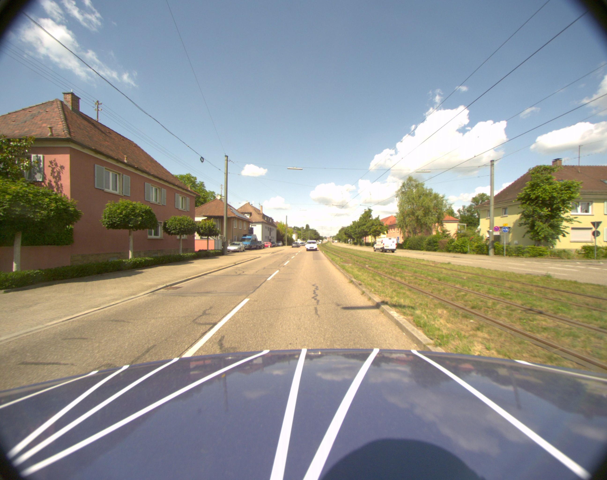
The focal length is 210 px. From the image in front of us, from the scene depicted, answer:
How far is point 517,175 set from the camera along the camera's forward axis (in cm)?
2755

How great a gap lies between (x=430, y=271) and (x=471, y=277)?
1.72m

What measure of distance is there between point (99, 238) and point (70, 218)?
5930 mm

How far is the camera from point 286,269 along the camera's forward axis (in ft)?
43.0

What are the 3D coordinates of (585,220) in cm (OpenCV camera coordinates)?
(2923, -231, 2219)

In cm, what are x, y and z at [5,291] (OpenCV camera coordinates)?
(-901, 149, 643)

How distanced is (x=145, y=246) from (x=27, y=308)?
1206 cm

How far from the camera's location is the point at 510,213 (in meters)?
26.2

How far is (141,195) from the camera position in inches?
633

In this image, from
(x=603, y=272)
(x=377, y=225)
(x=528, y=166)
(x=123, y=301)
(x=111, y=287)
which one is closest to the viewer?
(x=123, y=301)

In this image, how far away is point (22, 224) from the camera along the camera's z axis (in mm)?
6777

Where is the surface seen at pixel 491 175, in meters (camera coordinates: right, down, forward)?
(20.67, -7.34, 23.63)

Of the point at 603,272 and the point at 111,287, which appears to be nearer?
the point at 111,287

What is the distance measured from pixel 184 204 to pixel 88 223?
10002 millimetres

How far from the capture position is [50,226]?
7334 millimetres

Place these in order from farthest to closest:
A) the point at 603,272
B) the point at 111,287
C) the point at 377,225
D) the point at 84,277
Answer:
the point at 377,225
the point at 603,272
the point at 84,277
the point at 111,287

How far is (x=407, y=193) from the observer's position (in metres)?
43.2

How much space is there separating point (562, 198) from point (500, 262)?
37.6ft

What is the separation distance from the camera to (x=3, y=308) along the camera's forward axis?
5.52 meters

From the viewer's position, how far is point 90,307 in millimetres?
5817

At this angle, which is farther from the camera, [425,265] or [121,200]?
[121,200]

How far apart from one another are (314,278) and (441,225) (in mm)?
42904

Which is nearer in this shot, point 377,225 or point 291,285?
point 291,285
